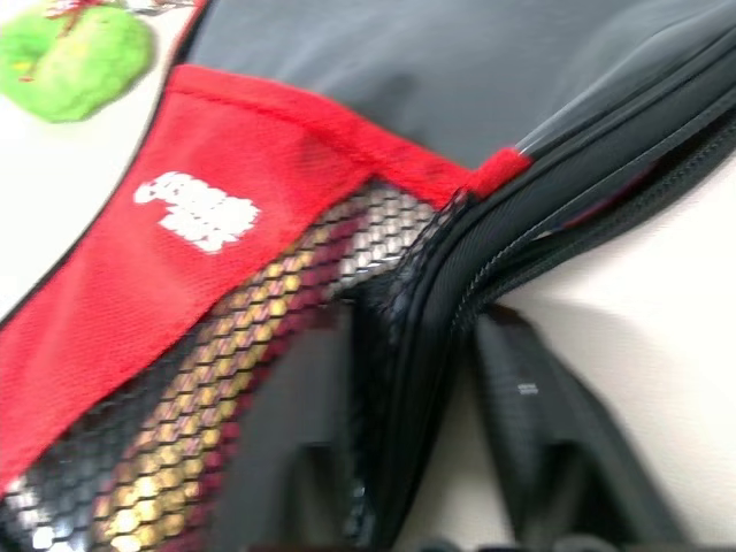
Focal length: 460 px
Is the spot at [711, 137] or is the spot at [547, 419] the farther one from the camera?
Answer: the spot at [711, 137]
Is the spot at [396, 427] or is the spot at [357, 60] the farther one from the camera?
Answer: the spot at [357, 60]
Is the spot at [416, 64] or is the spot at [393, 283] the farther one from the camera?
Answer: the spot at [416, 64]
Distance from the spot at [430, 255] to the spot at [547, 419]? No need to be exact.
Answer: 4 cm
